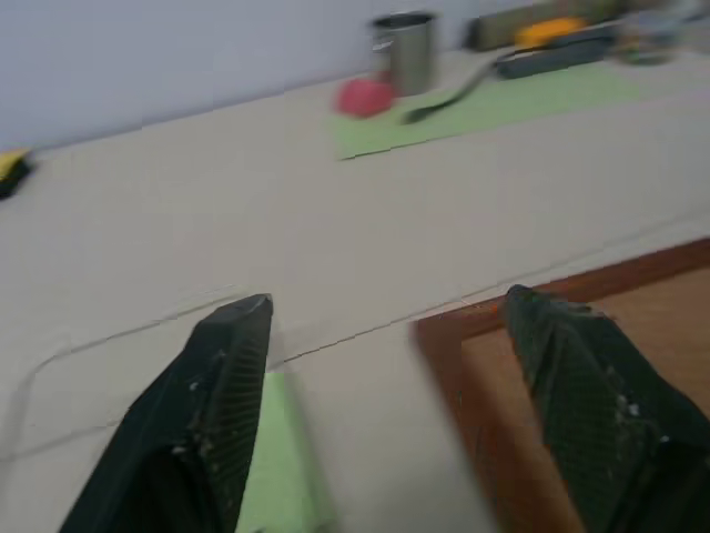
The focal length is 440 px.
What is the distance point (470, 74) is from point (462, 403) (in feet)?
1.52

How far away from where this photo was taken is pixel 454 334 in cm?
21.8

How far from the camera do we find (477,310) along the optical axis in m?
0.23

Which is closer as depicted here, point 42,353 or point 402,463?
point 402,463

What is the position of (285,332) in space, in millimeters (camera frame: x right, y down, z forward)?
(-39, 36, 246)

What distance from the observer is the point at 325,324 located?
246 millimetres

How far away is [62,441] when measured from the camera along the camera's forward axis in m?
0.21

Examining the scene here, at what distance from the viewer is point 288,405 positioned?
0.20 meters

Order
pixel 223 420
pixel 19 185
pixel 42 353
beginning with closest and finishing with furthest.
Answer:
pixel 223 420 → pixel 42 353 → pixel 19 185

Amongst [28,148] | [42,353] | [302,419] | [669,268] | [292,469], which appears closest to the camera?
[292,469]

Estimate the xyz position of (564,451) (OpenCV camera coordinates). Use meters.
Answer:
(0.037, 0.032, 0.076)

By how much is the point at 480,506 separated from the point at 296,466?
2.86 inches

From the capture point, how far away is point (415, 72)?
47.3 cm

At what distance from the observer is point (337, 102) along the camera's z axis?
19.40 inches

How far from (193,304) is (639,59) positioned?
0.54m

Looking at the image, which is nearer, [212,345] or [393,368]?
[212,345]

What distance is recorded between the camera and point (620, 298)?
0.23 meters

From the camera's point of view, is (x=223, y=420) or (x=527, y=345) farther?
(x=527, y=345)

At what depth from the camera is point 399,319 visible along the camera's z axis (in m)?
0.24

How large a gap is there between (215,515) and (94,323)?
0.25 m

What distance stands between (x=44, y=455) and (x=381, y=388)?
0.530 feet

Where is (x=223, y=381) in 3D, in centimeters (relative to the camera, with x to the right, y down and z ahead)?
(-2.0, 1.7, 6.6)

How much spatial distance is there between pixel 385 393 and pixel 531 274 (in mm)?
116
